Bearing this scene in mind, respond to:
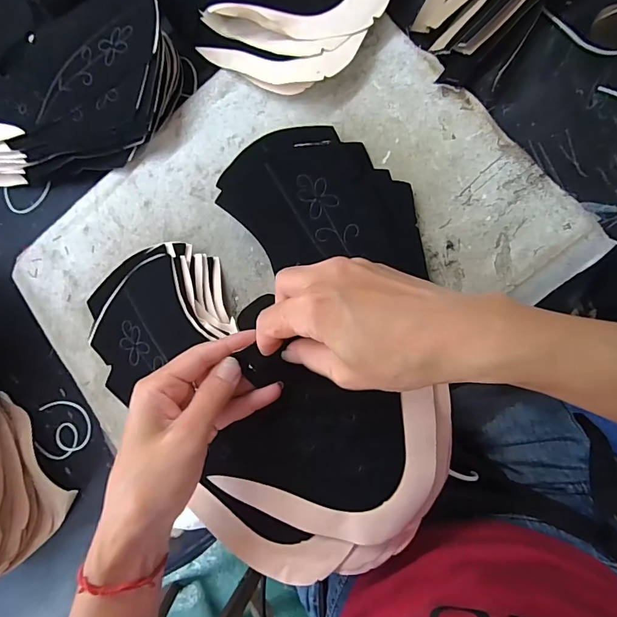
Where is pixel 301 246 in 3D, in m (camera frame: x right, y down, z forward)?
(-0.005, -0.045, 0.296)

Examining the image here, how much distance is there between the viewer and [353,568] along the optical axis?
30.2 centimetres

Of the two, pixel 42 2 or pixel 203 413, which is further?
pixel 42 2

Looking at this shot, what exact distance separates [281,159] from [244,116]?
0.078m

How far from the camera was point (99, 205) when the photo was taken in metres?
0.377

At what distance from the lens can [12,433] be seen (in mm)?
396

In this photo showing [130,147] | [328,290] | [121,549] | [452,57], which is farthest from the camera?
[130,147]

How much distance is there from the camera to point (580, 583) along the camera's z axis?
267 mm

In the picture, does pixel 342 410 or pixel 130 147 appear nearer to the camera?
pixel 342 410

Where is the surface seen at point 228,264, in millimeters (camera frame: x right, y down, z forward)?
(-67, -37, 343)

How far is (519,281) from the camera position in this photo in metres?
0.288

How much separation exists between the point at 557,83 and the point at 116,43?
36.0 cm

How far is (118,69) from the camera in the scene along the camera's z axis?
34.4 centimetres

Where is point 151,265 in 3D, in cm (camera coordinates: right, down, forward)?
(-12.4, -3.4, 32.4)

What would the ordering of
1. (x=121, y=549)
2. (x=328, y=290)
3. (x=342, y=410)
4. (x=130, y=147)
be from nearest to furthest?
(x=328, y=290) → (x=121, y=549) → (x=342, y=410) → (x=130, y=147)

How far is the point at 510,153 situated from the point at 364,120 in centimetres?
11.4

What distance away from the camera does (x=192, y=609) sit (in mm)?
1074

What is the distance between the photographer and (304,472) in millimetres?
294

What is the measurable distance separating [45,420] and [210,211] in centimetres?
26.0

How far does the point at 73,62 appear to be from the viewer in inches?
14.11

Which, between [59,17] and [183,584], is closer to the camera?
[59,17]

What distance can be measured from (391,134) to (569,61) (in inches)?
5.99

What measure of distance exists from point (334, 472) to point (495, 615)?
4.69 inches
